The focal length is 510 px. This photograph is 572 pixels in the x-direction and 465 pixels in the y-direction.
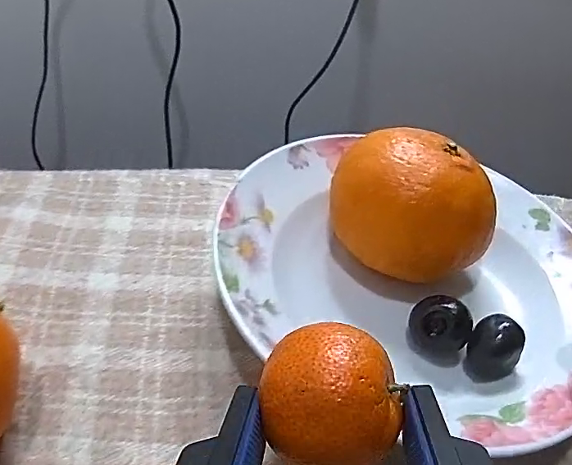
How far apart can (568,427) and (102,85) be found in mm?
417

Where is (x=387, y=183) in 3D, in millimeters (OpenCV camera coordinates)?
(39, -19, 191)

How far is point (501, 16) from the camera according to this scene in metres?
0.399

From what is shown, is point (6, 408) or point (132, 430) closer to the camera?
point (6, 408)

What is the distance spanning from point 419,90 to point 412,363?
12.92 inches

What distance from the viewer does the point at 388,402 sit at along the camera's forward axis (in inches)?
4.13

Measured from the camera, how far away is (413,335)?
7.38 inches

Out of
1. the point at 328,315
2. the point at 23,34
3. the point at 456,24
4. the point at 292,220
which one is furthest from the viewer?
the point at 456,24

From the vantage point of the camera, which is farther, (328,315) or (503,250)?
(503,250)

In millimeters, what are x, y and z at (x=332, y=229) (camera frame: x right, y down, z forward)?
(20, -1, 217)

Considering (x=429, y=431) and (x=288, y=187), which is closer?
(x=429, y=431)

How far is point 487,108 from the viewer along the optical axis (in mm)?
465

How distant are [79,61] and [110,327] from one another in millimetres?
294

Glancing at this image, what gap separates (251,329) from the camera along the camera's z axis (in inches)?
6.12

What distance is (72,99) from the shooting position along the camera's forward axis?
1.347 feet

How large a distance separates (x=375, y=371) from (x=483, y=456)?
0.031m

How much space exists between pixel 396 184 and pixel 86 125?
339 mm

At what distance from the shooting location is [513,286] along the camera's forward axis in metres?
0.223

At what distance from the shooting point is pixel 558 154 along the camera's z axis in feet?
1.670

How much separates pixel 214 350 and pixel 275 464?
5.0cm

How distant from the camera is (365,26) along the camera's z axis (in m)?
0.403

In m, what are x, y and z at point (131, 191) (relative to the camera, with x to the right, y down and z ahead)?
(-0.079, -0.022, 0.249)

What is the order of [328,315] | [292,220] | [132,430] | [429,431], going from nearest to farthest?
[429,431]
[132,430]
[328,315]
[292,220]
